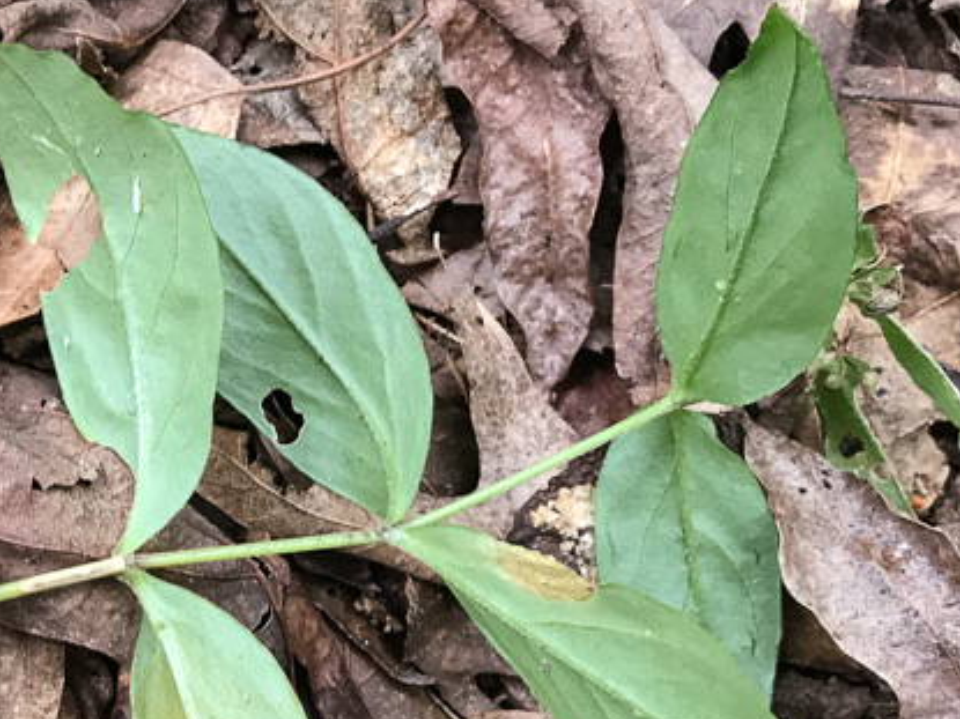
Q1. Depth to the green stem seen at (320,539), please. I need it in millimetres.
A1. around 213 millimetres

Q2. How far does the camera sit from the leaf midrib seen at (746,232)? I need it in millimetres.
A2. around 204 millimetres

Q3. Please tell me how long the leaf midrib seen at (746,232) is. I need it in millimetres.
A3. around 43 millimetres

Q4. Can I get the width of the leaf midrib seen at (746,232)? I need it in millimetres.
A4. around 1 millimetre

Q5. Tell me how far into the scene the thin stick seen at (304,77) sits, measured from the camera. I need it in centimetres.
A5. around 25.1 centimetres

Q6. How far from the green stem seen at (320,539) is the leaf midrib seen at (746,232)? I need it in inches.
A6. around 2.4 inches

